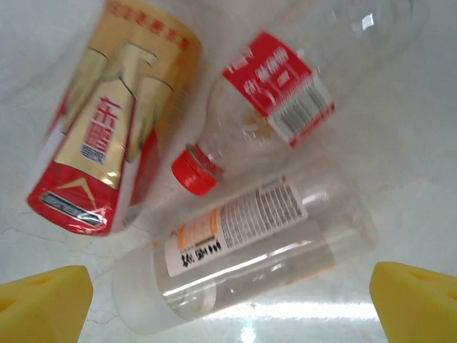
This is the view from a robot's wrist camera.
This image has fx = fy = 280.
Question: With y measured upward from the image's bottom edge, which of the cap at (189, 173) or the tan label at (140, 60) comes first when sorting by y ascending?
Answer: the cap

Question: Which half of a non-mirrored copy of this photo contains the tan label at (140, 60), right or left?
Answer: left

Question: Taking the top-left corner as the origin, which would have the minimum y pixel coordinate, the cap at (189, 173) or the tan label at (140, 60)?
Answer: the tan label

